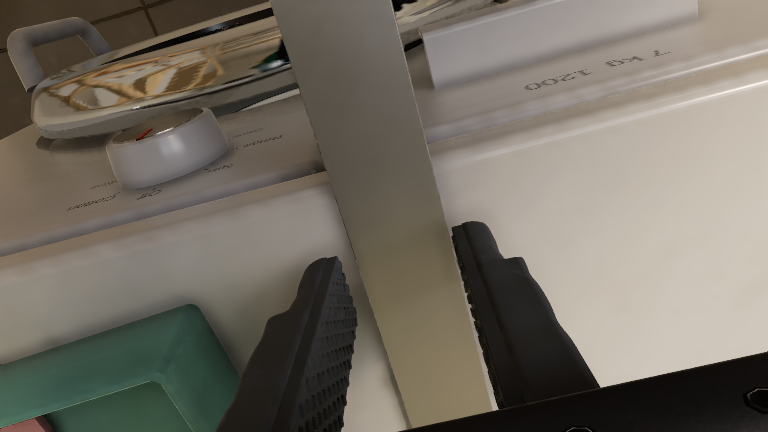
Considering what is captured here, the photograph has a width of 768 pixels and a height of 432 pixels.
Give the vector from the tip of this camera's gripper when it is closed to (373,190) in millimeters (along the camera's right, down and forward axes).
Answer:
(-10, -27, 2)

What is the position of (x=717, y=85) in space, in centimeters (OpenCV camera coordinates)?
(10.7, -4.2, 18.1)

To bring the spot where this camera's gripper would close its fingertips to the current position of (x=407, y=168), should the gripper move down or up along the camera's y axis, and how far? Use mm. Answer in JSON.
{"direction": "up", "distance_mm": 35}

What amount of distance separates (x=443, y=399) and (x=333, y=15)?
150 mm

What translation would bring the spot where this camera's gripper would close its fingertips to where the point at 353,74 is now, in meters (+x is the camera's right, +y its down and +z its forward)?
(-0.016, -0.062, -0.014)

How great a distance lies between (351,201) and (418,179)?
2.4cm

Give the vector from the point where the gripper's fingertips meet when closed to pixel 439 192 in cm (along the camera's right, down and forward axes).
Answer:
(1.3, -2.7, 0.8)

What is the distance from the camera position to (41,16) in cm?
96.2

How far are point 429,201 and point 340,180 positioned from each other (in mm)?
31

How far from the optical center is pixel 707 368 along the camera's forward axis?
6.9 cm

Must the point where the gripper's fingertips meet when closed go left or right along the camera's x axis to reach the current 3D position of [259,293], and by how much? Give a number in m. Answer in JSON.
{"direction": "left", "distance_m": 0.052}

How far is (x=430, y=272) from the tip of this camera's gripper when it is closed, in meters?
0.019

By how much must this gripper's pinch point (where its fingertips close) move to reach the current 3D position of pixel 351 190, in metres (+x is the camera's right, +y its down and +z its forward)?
(-0.017, -0.027, 0.002)

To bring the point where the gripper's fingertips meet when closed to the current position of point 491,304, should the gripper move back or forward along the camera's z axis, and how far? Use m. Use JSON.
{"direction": "back", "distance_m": 0.063}

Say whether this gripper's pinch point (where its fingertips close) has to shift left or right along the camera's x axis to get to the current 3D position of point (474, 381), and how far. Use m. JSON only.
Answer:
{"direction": "right", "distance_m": 0.029}

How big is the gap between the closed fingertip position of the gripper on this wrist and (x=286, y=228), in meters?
0.045

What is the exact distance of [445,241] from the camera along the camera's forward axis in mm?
196

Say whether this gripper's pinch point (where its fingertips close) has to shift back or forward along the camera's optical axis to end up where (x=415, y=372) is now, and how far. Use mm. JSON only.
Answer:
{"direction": "forward", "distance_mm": 35}

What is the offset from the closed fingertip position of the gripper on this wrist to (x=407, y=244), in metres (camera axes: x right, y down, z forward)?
(0.002, -0.009, 0.011)

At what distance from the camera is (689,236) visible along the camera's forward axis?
20.1cm
